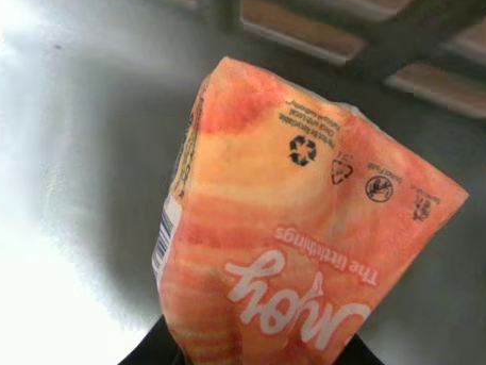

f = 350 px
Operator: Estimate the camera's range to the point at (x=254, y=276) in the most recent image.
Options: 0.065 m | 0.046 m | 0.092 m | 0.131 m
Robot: 0.065 m
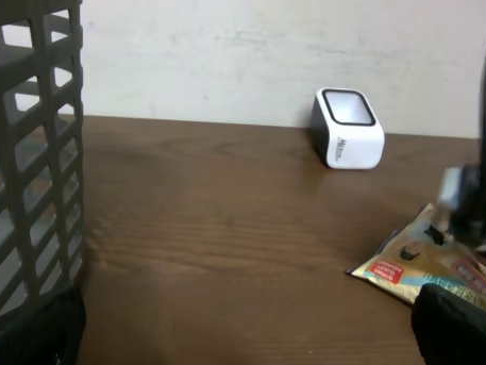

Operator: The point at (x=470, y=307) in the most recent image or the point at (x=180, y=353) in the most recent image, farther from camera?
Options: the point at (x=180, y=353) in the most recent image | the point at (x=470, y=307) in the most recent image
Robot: the point at (x=180, y=353) in the most recent image
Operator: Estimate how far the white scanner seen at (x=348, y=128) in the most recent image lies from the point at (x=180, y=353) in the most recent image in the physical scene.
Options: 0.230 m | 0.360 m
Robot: 0.360 m
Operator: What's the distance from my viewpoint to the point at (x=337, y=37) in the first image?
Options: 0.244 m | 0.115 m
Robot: 0.115 m
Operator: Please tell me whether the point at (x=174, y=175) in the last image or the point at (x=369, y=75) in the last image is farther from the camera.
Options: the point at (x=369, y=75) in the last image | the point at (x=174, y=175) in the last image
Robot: the point at (x=369, y=75) in the last image
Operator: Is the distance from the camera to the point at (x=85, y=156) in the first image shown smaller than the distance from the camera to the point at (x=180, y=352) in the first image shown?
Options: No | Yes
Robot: No
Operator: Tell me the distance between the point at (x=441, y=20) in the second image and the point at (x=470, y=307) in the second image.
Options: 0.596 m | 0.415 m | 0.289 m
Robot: 0.596 m
